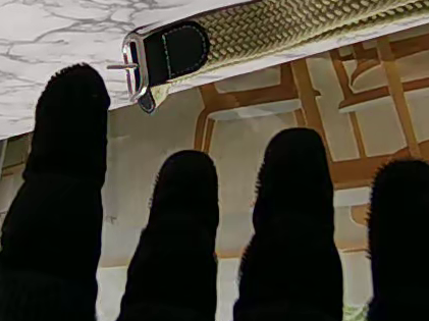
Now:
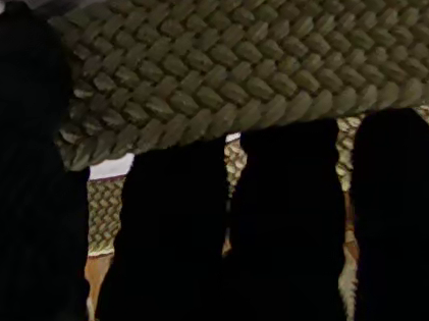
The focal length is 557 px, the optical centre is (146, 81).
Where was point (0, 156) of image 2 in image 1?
on the gripper
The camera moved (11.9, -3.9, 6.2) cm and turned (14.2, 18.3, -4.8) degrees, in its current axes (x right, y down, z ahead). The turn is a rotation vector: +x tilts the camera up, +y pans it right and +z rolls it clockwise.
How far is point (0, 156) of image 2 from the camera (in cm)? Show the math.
Match in image 1: it moves with the camera, so can't triangulate
Depth by eye ~ 6.6 cm
